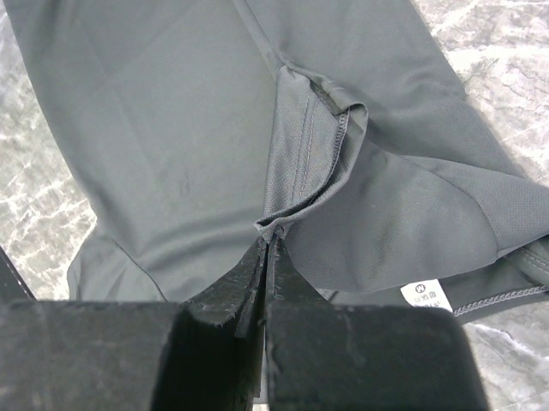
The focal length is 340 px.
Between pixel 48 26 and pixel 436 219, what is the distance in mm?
413

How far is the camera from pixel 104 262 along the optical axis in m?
0.33

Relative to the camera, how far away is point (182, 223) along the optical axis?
0.973 feet

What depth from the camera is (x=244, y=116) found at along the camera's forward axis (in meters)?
0.28

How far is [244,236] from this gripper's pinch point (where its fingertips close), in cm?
13.0

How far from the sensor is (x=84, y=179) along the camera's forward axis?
33.4 cm

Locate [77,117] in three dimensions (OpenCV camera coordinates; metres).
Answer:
(-0.204, -0.087, 0.335)

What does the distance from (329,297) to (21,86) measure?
391mm

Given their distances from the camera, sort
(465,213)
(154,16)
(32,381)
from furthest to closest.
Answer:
(154,16), (465,213), (32,381)

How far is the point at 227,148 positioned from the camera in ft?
0.92

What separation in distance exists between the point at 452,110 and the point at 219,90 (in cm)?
18.0

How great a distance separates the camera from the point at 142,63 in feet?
1.01

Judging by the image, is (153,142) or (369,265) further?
(153,142)

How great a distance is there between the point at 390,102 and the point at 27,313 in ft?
0.80

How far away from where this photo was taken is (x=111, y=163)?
32.2 centimetres

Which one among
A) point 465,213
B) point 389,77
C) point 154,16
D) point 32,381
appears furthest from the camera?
point 154,16

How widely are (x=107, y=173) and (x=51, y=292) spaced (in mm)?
147

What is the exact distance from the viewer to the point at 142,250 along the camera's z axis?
31.1 centimetres

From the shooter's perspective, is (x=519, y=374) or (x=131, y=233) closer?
(x=519, y=374)

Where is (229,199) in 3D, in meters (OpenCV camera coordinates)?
(-0.043, -0.003, 0.281)

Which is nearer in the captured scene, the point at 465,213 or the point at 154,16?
the point at 465,213

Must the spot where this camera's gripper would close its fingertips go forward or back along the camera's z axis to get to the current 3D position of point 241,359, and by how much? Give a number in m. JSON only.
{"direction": "back", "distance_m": 0.092}

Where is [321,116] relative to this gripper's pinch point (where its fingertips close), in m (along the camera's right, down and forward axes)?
(0.026, -0.064, 0.026)

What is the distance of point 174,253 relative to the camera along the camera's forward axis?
0.30 metres

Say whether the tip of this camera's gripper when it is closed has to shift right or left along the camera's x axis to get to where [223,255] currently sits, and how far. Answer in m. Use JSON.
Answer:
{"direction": "left", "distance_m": 0.043}

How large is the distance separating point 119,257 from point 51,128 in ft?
0.52

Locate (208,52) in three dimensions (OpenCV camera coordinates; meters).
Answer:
(-0.062, -0.129, 0.285)
